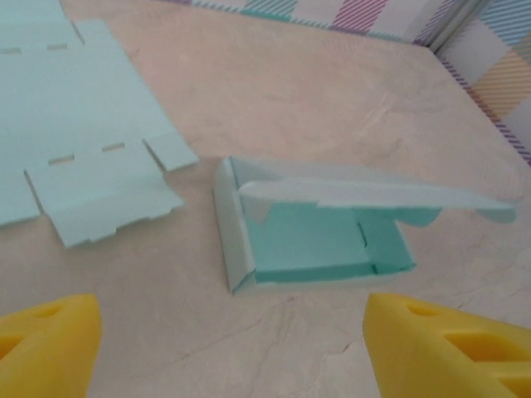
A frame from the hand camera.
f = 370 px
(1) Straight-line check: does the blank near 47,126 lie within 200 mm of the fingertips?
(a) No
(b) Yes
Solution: (a) No
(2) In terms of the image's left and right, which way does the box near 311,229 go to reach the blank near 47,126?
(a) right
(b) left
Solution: (b) left
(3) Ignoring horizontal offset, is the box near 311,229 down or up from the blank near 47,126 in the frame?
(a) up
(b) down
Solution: (b) down
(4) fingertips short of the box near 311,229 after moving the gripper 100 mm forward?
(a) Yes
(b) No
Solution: (a) Yes
